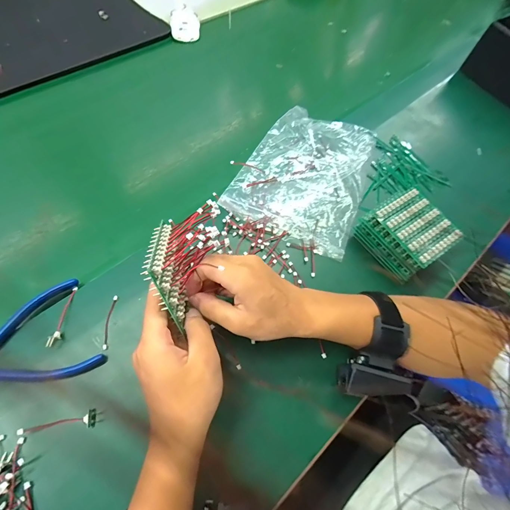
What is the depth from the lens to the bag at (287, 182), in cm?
43.7
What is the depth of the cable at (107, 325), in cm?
32.0
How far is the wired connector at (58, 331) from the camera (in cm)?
31.6
